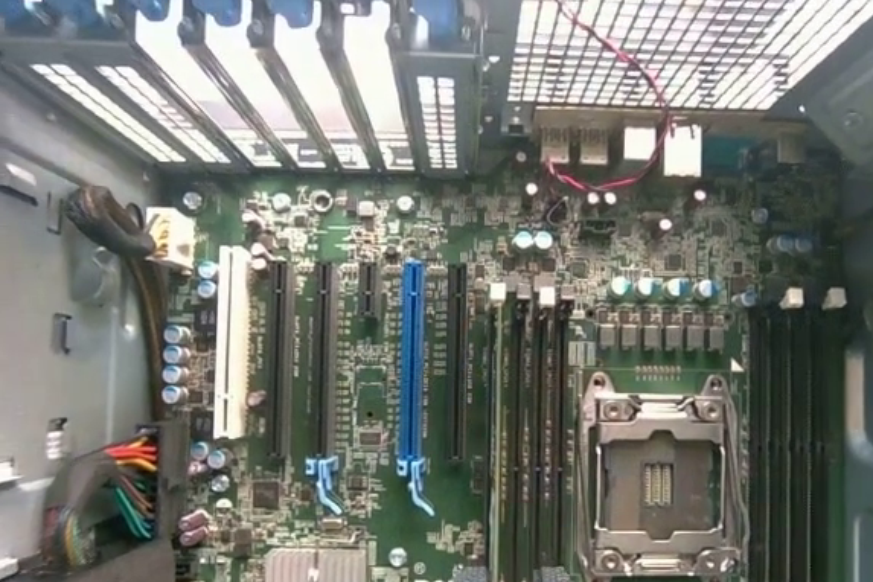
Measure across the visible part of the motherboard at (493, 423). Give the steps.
Real size: about 31.2 cm
Endpoints: (192, 433), (839, 412)
Size in pixels = sqrt((839 - 192)^2 + (433 - 412)^2) = 647 px
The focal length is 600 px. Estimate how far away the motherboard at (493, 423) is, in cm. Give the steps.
Depth = focal length * real size / size in pixels = 600 * 31.2 / 647 = 28.9 cm
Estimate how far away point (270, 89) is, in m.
0.21
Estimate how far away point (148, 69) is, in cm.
19.2
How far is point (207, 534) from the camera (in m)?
0.28
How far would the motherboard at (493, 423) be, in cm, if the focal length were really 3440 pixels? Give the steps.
Depth = focal length * real size / size in pixels = 3440 * 31.2 / 647 = 165.9 cm
